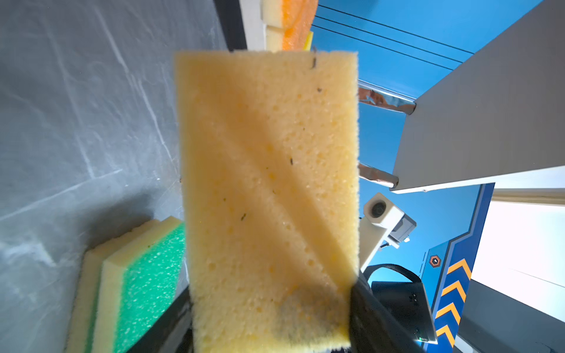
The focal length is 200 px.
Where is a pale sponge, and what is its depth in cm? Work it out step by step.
Location: (267, 108)
Endpoints: (184, 202), (358, 200)
Apparent size = √((358 − 184)² + (202 − 200)²) = 174 px
Real size ≈ 6.7 cm
Distance from the camera = focal length × real size ÷ apparent size = 200 × 6.7 ÷ 174 = 7.7 cm
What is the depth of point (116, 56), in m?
0.115
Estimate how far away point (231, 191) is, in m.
0.074
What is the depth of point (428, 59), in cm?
61.5
